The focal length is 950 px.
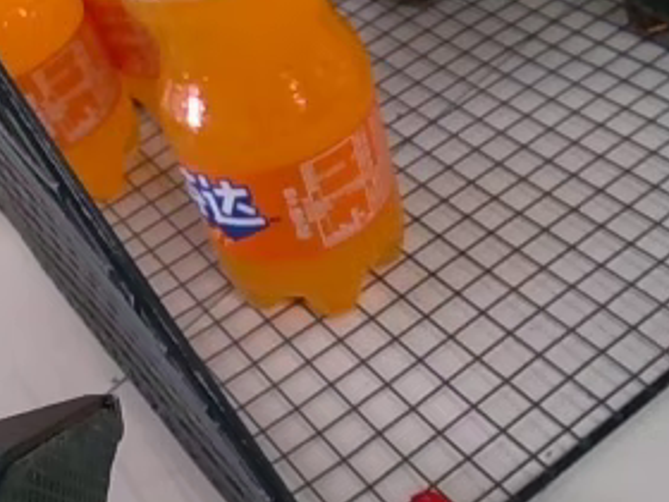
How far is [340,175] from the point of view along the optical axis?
27.4 cm

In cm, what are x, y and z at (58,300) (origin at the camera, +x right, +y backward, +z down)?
(-10.1, -34.3, 1.8)

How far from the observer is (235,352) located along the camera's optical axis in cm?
30.6

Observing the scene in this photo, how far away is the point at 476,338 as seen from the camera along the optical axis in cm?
28.7

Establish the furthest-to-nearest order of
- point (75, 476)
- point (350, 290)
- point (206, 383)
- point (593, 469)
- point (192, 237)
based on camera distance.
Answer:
point (192, 237), point (350, 290), point (593, 469), point (206, 383), point (75, 476)

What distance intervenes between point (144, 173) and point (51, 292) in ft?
0.217

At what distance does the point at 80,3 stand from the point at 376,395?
0.594 ft

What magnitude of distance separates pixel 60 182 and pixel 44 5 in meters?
0.196

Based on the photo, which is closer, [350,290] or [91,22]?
[350,290]

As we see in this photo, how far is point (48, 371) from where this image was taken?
319 mm

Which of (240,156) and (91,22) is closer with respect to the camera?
(240,156)

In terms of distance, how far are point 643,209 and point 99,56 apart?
20.5 cm

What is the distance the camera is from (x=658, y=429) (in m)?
0.249

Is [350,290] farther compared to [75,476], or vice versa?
[350,290]

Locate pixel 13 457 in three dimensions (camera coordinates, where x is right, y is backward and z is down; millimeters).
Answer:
(-28, -80, 18)

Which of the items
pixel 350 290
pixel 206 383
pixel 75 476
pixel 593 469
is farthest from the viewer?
pixel 350 290

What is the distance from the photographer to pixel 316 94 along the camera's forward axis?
10.16 inches

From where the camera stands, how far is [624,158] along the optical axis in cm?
32.8

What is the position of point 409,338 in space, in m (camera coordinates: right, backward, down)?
(0.023, -0.293, 0.028)

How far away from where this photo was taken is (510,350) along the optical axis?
0.920 ft

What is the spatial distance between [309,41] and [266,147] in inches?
1.23

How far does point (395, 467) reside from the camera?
259 mm

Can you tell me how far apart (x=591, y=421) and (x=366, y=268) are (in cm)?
8.5
